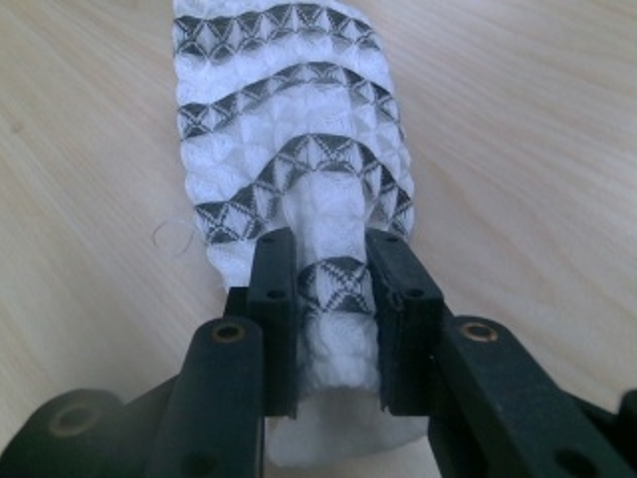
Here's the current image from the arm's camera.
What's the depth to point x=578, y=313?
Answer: Maybe 14.5 cm.
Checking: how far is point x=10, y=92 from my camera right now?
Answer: Maybe 19.1 cm.
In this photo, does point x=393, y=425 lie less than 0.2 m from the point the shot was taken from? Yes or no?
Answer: yes
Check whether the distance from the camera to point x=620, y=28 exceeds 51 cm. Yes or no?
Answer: no
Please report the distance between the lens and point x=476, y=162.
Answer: Somewhere near 17.5 cm.
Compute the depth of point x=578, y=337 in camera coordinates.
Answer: Around 14.2 cm.
